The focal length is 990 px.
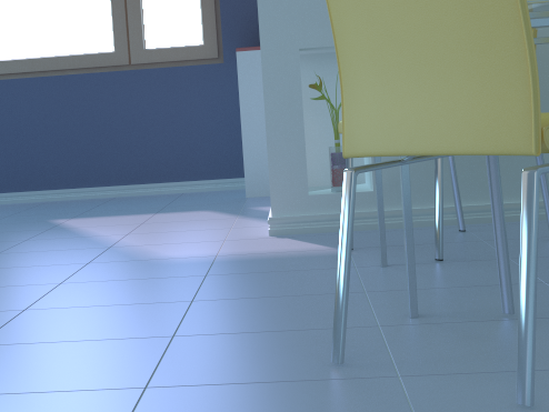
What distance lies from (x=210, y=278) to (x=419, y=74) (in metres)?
1.22

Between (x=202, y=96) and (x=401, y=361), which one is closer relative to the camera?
(x=401, y=361)

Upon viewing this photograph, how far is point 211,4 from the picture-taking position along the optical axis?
18.0ft

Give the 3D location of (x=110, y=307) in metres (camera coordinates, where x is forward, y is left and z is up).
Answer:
(2.22, 0.37, -0.23)

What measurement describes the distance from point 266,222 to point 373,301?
167cm

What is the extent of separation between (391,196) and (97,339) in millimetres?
1640

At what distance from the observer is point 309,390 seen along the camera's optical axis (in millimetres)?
1471

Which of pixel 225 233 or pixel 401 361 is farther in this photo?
pixel 225 233

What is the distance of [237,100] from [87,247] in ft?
7.61

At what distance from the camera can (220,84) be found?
5493 millimetres

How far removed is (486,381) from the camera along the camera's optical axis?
147cm

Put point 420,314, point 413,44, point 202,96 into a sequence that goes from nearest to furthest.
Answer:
point 413,44
point 420,314
point 202,96

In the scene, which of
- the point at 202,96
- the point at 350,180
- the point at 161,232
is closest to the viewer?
the point at 350,180

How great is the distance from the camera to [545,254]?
2595 millimetres

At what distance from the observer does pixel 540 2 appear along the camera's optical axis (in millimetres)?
1833

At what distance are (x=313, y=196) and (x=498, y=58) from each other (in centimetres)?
201

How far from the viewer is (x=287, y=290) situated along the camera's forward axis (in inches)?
90.6

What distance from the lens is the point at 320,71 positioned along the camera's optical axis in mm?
3650

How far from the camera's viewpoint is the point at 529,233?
1335mm

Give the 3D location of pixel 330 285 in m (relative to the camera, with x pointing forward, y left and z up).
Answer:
(2.32, -0.13, -0.19)

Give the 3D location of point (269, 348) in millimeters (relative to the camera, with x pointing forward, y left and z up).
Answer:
(1747, 10, -250)

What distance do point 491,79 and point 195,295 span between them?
1.13 meters
